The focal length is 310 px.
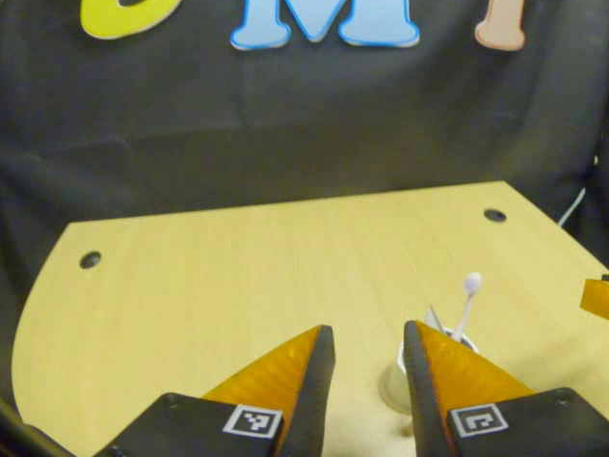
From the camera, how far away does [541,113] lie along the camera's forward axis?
0.53 metres

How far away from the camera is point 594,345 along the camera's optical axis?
0.911 feet

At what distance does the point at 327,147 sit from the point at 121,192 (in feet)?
1.77

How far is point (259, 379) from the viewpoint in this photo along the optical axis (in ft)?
0.31

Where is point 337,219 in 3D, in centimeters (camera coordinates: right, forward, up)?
(6.7, 62.0, 2.1)

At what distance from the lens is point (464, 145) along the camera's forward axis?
607 mm

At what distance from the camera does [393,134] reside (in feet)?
1.95

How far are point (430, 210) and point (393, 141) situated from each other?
0.19 metres

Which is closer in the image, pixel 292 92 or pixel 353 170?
pixel 292 92

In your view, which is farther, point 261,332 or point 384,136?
point 384,136

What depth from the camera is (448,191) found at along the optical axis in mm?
690

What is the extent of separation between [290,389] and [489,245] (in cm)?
55.5

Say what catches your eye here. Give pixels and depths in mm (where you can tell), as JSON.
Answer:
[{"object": "desk", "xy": [216, 291], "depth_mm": 466}, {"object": "cup", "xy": [397, 383]}, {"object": "toothbrush", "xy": [470, 288]}]

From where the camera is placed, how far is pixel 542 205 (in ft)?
2.43

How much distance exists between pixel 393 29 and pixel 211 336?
2.105ft

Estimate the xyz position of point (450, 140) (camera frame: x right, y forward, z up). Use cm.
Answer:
(32.2, 60.0, 22.3)

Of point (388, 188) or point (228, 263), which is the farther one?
point (388, 188)

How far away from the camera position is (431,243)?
0.54 m
